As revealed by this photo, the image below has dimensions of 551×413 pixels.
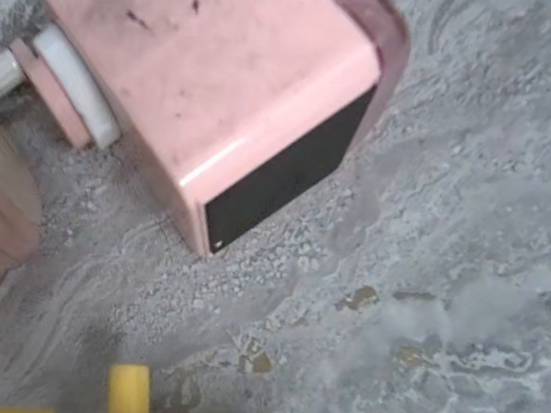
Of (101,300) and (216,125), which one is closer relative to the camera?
(216,125)

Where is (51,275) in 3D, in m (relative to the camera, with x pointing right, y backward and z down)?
(-0.073, -0.150, 0.020)

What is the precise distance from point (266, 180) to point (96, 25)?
55 millimetres

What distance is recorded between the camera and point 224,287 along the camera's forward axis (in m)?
0.15

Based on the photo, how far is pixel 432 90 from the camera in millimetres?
184

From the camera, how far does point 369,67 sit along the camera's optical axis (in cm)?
12.3

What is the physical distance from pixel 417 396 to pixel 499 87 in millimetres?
94

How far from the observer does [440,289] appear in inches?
6.39

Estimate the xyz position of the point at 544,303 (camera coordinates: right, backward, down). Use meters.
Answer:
(0.071, -0.164, 0.027)

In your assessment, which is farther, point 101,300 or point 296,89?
point 101,300

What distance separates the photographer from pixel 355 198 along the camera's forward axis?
169 millimetres

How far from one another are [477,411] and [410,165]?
0.07 m

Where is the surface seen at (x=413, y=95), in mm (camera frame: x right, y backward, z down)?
(40, -183, -31)

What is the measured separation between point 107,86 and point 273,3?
4.2 centimetres

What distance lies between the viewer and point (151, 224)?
159 millimetres

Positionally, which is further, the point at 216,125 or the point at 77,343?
the point at 77,343

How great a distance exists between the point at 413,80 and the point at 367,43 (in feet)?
0.22

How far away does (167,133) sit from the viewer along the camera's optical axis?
0.367 ft

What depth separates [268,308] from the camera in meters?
0.15

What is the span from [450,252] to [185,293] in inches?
3.08

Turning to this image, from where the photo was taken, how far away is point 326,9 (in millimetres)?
124
